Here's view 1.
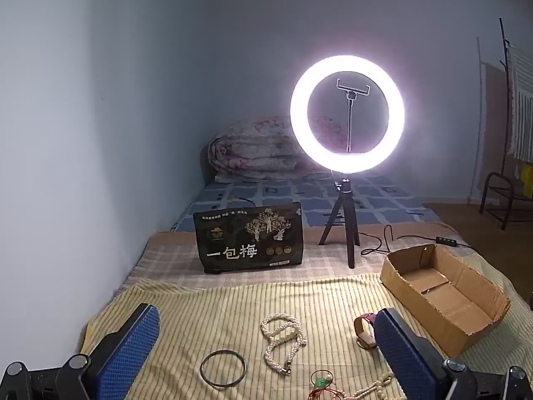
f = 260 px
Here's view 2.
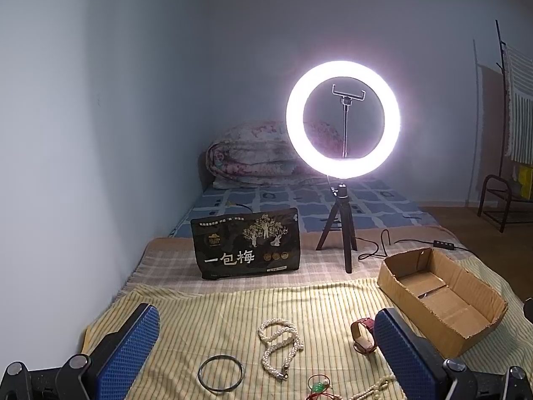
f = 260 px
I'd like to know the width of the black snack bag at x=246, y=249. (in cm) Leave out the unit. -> 14.5
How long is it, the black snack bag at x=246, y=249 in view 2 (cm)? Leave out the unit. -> 24.0
